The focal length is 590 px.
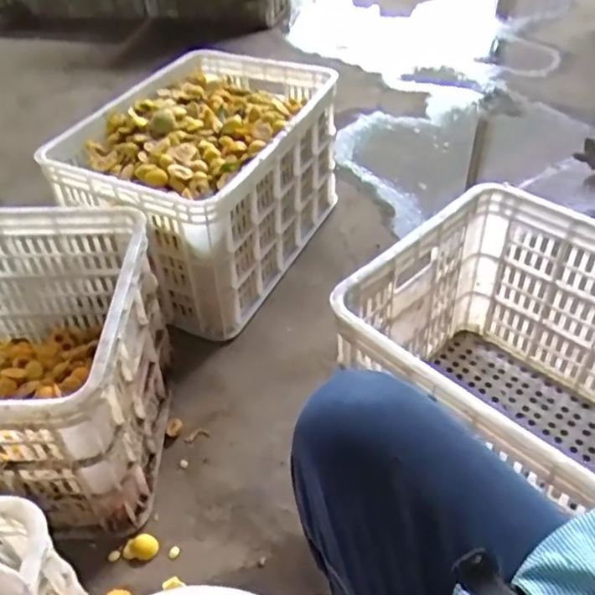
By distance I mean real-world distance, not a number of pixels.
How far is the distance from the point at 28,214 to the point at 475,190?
0.628 metres

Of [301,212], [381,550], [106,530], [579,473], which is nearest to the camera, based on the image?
[381,550]

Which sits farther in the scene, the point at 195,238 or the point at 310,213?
the point at 310,213

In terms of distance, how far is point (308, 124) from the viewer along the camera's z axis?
1.021 m

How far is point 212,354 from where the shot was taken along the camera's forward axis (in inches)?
41.09

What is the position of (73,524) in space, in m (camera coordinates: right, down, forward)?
(-0.286, 0.290, 0.753)

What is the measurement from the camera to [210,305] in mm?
995

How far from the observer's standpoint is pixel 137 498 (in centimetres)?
76.7

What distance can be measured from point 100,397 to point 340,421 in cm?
34.0

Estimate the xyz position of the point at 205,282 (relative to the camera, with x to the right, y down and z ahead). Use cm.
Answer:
(-15.0, -2.4, 96.1)

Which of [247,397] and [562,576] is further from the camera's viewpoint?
[247,397]

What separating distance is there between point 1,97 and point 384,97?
1.299 metres

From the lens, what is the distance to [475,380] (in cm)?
94.8

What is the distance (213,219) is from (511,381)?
53.5cm

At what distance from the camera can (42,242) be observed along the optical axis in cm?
85.0

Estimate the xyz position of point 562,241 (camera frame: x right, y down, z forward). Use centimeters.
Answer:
(37.2, -7.8, 82.8)

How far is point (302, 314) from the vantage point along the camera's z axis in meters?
1.096

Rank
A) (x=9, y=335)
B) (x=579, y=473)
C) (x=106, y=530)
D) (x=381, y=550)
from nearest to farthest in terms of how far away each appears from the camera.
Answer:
(x=381, y=550) → (x=579, y=473) → (x=106, y=530) → (x=9, y=335)

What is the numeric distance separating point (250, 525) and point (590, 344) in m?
0.556

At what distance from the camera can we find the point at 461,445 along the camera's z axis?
38.6 cm

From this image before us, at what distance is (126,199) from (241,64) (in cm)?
48.4

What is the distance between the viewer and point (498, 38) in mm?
2030
